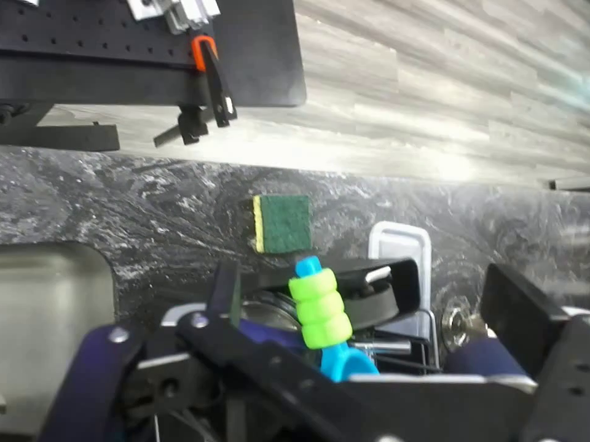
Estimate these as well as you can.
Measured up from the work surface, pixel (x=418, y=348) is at 0.150 m.
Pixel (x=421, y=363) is 0.152 m above the work surface.
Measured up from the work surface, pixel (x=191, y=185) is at 0.000 m.
